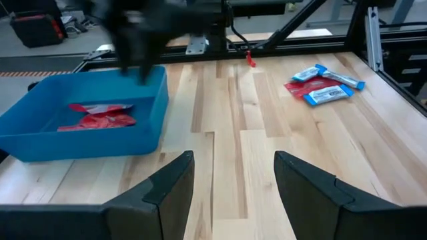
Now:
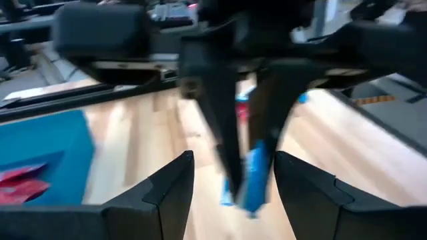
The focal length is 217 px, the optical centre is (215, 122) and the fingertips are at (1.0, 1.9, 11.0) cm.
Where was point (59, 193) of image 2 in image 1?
[143, 128]
